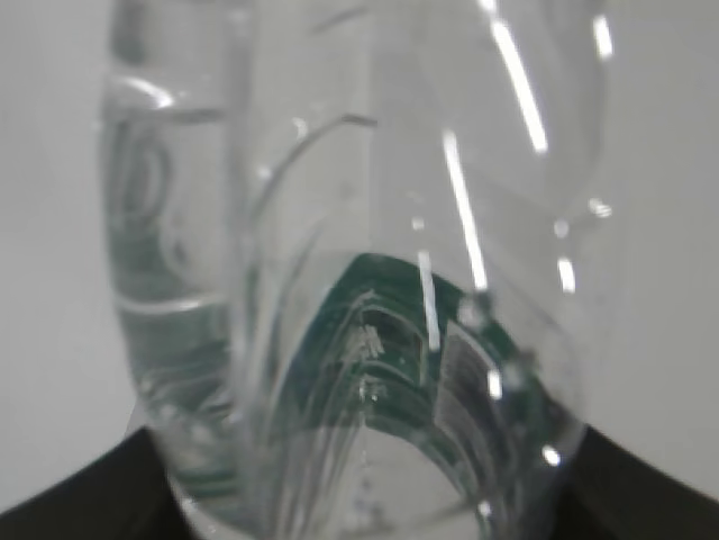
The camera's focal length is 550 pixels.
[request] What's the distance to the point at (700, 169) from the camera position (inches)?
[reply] 13.7 in
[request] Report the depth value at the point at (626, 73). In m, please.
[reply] 0.354 m
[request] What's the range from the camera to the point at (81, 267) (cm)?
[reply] 41.9 cm
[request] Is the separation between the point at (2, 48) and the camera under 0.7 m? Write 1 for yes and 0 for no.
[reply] 1
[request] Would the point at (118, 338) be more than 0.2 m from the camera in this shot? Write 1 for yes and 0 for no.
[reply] 1
